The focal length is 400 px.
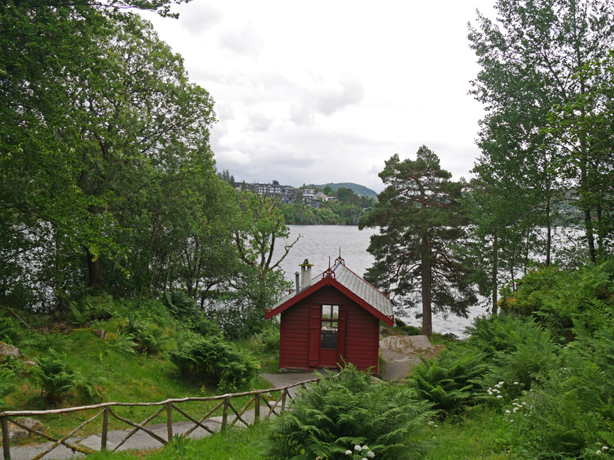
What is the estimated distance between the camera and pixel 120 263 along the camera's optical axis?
1991 cm

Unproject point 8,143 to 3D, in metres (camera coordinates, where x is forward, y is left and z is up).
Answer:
(11.45, 8.44, 2.44)

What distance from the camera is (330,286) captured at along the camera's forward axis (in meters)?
16.9

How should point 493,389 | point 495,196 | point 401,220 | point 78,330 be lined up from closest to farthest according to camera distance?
point 493,389
point 78,330
point 495,196
point 401,220

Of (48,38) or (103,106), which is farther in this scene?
(103,106)

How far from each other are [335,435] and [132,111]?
17.0 m

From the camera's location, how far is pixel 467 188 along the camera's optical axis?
27500 mm

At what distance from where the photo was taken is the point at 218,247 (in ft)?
81.9

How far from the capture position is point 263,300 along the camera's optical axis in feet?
86.4

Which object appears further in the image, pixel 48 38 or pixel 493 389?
pixel 48 38

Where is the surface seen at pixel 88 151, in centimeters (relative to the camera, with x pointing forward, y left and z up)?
(1691, 911, 328)

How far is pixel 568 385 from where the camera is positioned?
6.42 meters

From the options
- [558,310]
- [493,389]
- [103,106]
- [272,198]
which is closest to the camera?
[493,389]

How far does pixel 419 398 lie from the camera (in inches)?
376

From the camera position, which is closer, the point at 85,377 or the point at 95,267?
the point at 85,377

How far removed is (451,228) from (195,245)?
55.0 feet

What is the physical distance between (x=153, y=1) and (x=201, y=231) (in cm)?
1239

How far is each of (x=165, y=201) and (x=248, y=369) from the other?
33.7ft

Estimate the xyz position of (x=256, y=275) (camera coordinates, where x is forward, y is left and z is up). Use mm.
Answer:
(26703, 3339, -3016)

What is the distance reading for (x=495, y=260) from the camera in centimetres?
2211

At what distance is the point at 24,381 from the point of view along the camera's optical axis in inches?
368

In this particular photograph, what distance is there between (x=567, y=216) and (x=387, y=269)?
516 inches

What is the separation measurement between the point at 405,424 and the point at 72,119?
13117mm
